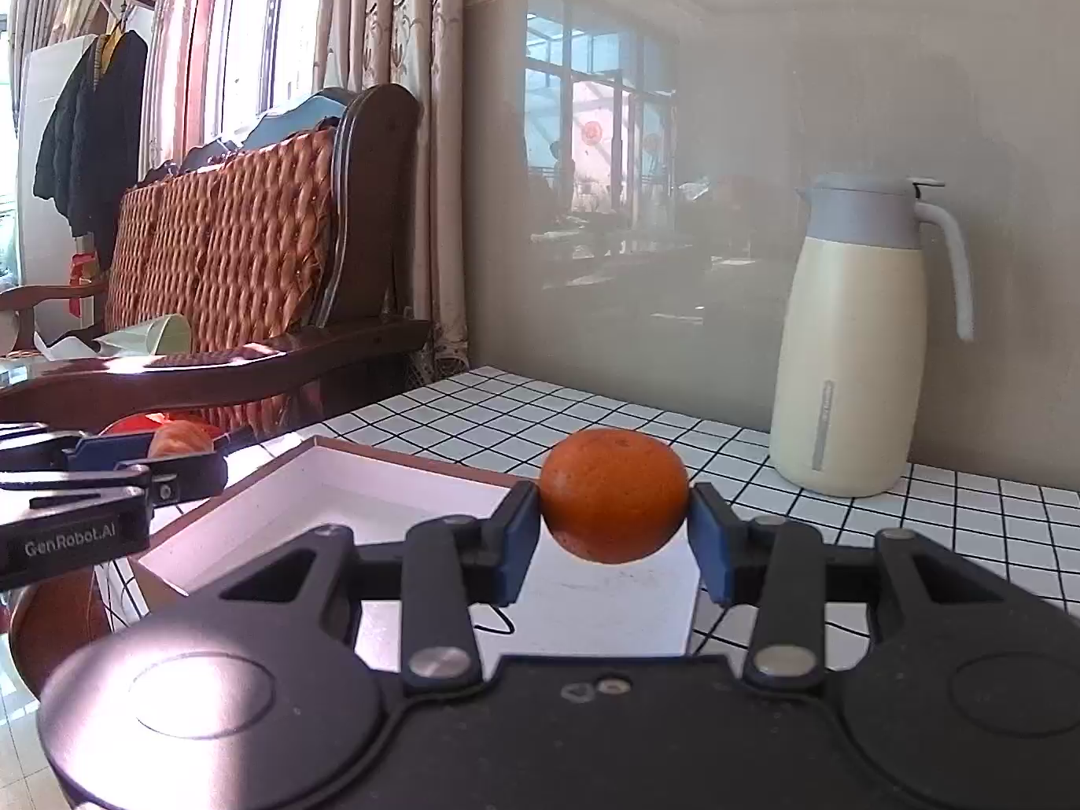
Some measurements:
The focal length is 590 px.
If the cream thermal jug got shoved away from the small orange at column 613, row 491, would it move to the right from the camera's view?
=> yes
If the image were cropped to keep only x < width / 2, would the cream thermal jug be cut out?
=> yes
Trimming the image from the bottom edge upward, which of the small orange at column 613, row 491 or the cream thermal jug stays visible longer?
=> the cream thermal jug
